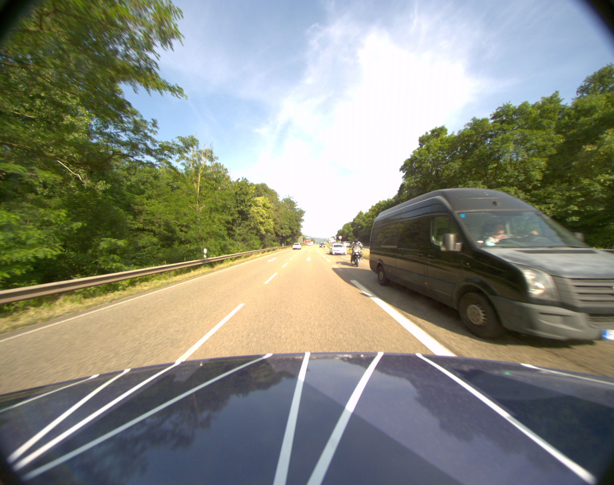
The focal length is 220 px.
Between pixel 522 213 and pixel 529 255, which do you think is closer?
pixel 529 255

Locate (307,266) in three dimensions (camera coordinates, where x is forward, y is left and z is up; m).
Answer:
(15.64, 0.06, -1.57)

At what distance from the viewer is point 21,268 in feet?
24.4

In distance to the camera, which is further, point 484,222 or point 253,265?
point 253,265

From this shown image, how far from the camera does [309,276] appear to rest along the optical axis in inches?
420

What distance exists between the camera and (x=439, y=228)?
4.63 metres

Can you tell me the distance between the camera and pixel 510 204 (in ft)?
13.7

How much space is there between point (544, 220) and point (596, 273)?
1689mm

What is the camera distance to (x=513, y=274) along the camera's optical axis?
2857 mm

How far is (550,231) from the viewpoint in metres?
3.73

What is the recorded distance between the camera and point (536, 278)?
2.70m

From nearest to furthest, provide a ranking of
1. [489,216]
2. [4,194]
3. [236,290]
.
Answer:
[489,216] < [236,290] < [4,194]

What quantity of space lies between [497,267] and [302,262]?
16004mm

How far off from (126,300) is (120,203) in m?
24.7

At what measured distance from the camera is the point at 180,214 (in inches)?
1222

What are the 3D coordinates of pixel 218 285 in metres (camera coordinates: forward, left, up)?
(9.16, 3.83, -1.73)

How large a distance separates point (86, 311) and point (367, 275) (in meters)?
10.3

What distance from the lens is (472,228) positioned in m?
4.75

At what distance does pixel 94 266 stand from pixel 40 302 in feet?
28.9

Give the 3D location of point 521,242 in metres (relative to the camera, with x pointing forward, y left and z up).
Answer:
(4.17, -4.11, 0.05)

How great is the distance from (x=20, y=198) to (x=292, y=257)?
2224 centimetres

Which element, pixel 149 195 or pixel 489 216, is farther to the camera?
pixel 149 195

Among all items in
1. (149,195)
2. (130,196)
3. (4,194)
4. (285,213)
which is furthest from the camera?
(285,213)
